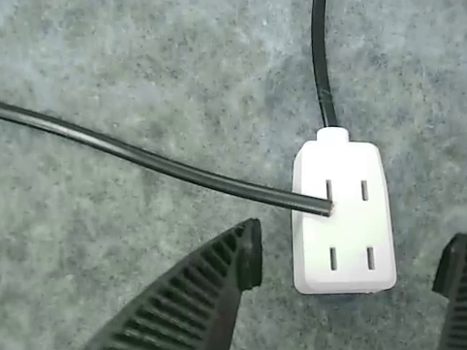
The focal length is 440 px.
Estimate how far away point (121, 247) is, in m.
0.14
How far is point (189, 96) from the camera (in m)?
0.16
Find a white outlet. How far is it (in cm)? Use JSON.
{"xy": [345, 223], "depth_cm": 13.9}
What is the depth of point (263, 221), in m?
0.15
